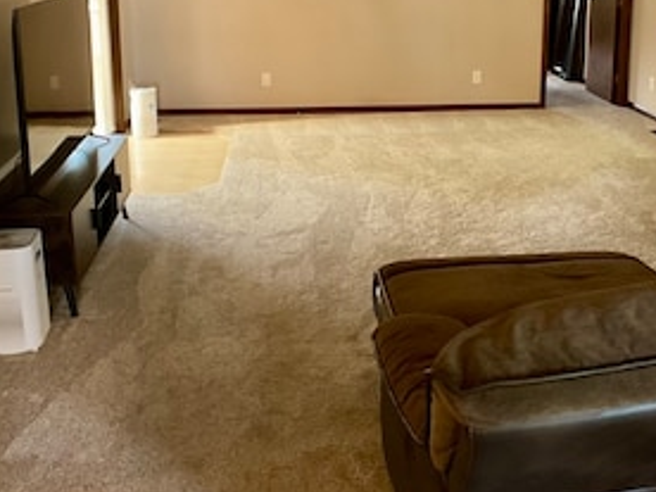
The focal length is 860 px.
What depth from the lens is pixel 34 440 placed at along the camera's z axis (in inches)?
116

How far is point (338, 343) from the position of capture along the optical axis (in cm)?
346

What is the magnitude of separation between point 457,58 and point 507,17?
1.92ft

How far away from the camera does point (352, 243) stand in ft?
14.7

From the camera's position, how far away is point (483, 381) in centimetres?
158

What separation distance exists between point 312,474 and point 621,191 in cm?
327

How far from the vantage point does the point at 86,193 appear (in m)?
4.08

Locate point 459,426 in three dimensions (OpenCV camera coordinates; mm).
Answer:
(248, 327, 1627)

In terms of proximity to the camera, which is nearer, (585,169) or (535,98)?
(585,169)

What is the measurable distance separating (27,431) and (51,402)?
0.57 ft

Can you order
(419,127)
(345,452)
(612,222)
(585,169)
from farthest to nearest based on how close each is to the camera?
(419,127) → (585,169) → (612,222) → (345,452)

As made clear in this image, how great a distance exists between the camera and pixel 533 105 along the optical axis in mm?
7669

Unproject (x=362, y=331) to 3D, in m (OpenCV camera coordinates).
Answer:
(0.15, 0.33, 3.55)

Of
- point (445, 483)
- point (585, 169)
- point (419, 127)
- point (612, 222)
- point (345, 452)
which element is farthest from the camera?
point (419, 127)

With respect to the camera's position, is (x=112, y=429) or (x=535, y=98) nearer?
(x=112, y=429)

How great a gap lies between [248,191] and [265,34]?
2477 mm

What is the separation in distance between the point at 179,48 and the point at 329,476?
5.44 meters

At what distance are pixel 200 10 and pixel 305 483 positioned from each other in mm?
5452

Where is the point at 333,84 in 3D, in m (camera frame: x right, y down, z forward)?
(0.06, -1.44, 7.55)

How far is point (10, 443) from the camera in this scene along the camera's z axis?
295 cm

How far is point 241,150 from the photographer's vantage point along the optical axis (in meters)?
6.35

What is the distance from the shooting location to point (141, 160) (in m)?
6.20
